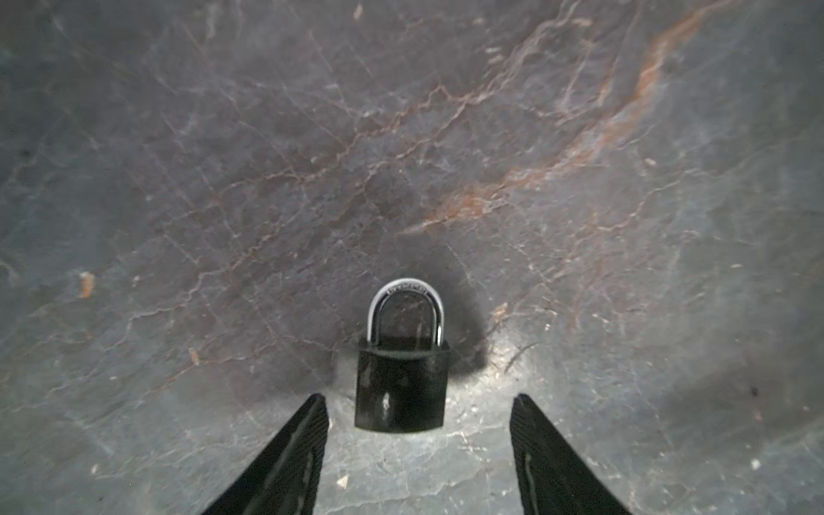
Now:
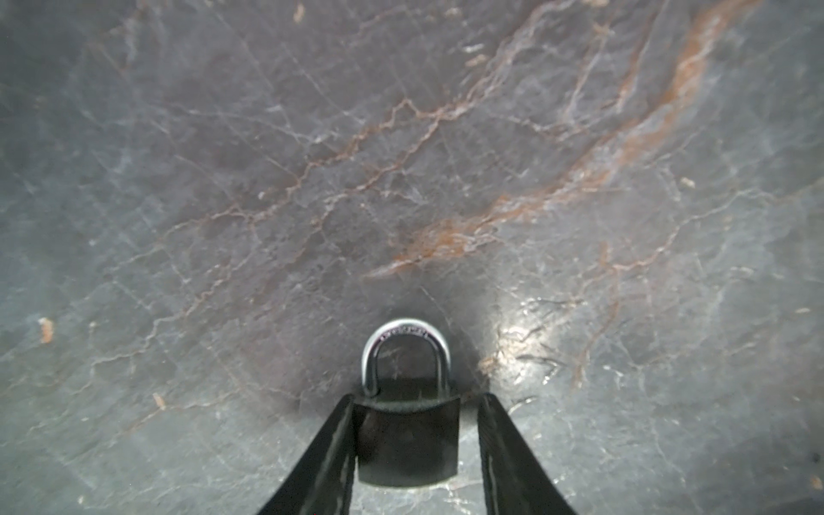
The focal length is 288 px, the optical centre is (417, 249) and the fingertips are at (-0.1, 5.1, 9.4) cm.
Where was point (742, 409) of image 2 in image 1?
[698, 350]
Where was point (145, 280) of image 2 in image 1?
[196, 234]
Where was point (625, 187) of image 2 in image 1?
[605, 164]
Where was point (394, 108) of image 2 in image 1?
[430, 92]
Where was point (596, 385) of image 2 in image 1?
[587, 331]
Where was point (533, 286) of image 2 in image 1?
[537, 243]
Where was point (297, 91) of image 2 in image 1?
[352, 73]
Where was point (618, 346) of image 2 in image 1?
[603, 296]
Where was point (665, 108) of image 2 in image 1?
[632, 104]
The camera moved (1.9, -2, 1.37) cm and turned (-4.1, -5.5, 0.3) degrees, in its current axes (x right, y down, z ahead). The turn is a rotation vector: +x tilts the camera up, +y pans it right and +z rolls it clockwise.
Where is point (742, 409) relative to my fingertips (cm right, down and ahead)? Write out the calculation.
In image 1: (698, 350)
Lens distortion: small
With the camera's turn undone = (698, 350) rotated by (4.1, 5.5, -0.3) degrees = (750, 335)
Parallax in y = 335 − 409 = -74 px
Pixels from centre = 335 − 249 = 86 px
Depth = (focal length × move down − pixels from centre × move ahead) ÷ parallax = (288 × (-2) − 86 × 1.37) ÷ (-74) = (-576 − 117.82) ÷ (-74) = -693.82 ÷ (-74) = 9.4 cm
Right of the camera ≈ 10.6 cm
Down from the camera ≈ 4.9 cm
Offset = (right, down, depth) − fingertips = (10.6, 4.9, 9.4) − (-0.1, 5.1, 9.4) = (10.7, -0.2, 0.0) cm
If I closed now, would that point be between the fingertips? no
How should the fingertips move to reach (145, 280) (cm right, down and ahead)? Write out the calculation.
In image 1: (196, 234)
Lens distortion: small
With the camera's turn undone = (196, 234) rotated by (4.1, 5.5, -0.3) degrees = (236, 216)
Parallax in x = 236 − 145 = 91 px
Pixels from centre = 236 − 417 = -181 px
Depth = (focal length × move right − pixels from centre × move ahead) ÷ parallax = (288 × 1.9 − (-181) × 1.37) ÷ 91 = (547.2 − (-247.97)) ÷ 91 = 795.17 ÷ 91 = 8.7 cm
Right of the camera = (x − centre x) × depth ÷ focal length = (145 − 417) × 8.7 ÷ 288 = -8.2 cm
Down from the camera = (y − centre y) × depth ÷ focal length = (280 − 249) × 8.7 ÷ 288 = 0.9 cm
Offset = (right, down, depth) − fingertips = (-8.2, 0.9, 8.7) − (-0.1, 5.1, 9.4) = (-8.1, -4.2, -0.7) cm
If I closed now, would that point be between the fingertips? no
